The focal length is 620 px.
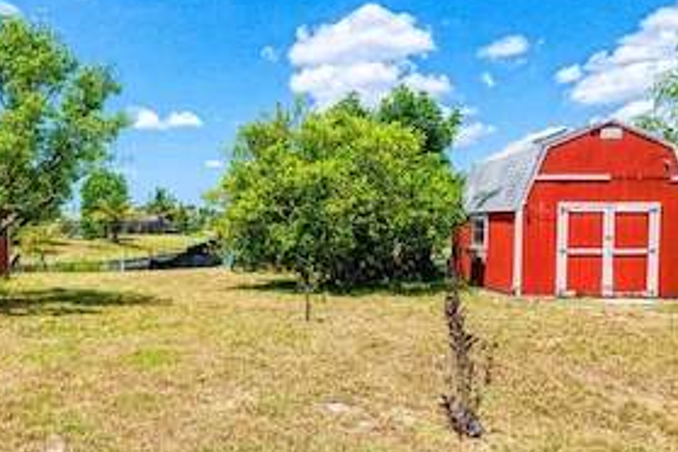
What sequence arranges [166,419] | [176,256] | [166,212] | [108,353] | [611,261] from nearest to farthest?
[166,419] < [108,353] < [611,261] < [176,256] < [166,212]

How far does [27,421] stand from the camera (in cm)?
577

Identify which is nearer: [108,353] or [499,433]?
[499,433]

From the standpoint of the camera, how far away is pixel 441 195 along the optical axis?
67.4 feet

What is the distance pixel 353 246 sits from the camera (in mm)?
19829

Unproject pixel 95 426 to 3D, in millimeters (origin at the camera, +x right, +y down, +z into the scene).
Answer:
(-2455, 2019, 5759)

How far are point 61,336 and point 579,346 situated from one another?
29.3 feet

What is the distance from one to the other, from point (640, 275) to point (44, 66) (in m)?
16.5

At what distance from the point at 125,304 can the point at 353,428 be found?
1066cm

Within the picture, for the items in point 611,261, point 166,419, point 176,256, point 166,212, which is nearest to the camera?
point 166,419

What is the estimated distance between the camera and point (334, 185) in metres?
19.8

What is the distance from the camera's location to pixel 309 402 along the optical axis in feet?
23.2

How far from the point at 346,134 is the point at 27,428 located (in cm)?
1667

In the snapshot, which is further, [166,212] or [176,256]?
[166,212]

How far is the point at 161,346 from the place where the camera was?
32.2 ft

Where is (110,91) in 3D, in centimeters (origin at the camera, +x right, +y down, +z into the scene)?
(-575, -332, 1509)

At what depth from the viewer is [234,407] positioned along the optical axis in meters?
6.68

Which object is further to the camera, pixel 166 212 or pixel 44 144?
pixel 166 212

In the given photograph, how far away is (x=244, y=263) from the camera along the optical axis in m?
21.4

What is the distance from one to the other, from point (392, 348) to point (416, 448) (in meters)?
4.66

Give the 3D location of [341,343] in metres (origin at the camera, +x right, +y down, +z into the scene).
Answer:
(-0.03, 2.06, 10.68)

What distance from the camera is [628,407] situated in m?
7.65

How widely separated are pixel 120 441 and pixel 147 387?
1.86 metres
